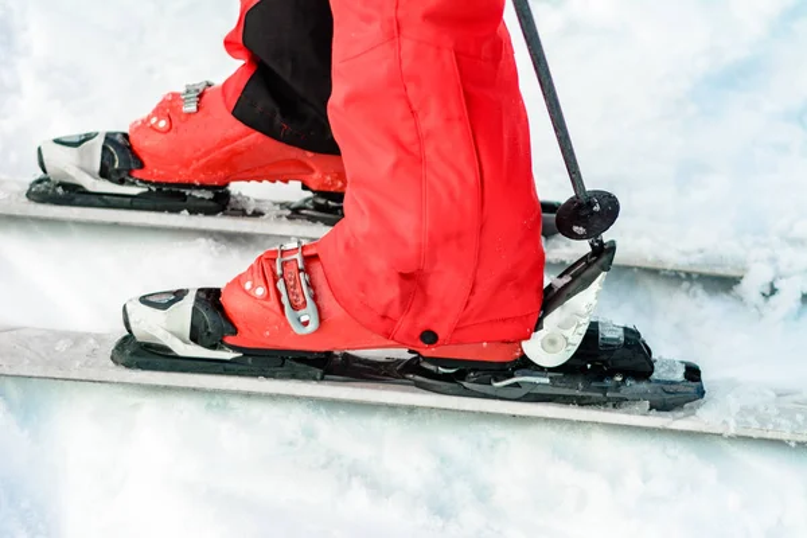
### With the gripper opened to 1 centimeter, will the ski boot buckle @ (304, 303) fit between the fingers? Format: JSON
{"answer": false}

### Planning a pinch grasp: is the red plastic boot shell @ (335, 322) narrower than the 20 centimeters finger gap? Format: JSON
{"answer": true}

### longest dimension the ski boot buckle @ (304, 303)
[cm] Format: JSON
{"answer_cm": 7.9}

